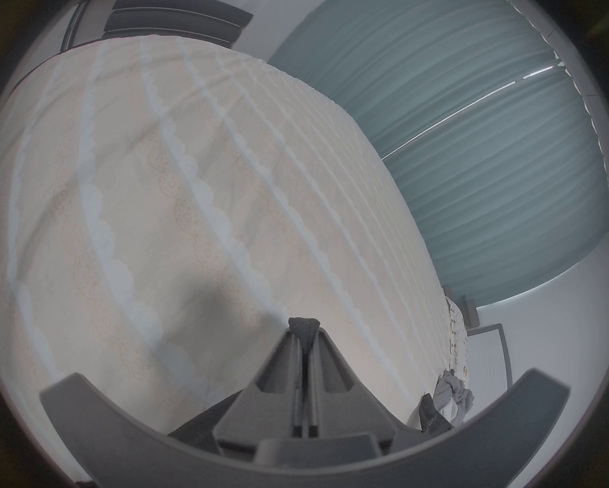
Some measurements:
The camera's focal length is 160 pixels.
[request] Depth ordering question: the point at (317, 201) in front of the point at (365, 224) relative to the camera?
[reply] yes
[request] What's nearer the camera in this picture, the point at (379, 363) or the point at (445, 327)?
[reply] the point at (379, 363)
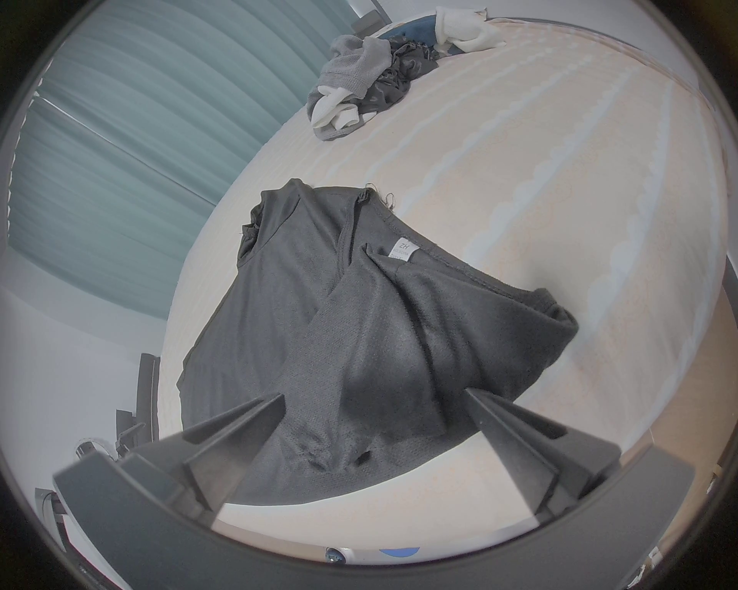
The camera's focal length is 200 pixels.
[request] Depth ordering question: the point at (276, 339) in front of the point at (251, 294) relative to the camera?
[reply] yes
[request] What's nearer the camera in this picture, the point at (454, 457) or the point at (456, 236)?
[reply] the point at (454, 457)
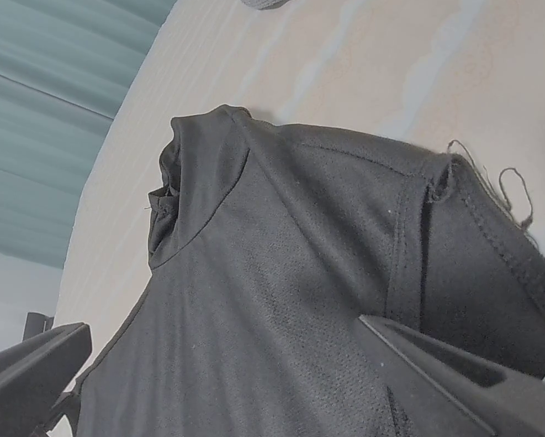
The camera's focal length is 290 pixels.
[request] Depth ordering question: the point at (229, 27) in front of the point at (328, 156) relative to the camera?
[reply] no
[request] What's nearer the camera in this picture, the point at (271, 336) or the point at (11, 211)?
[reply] the point at (271, 336)
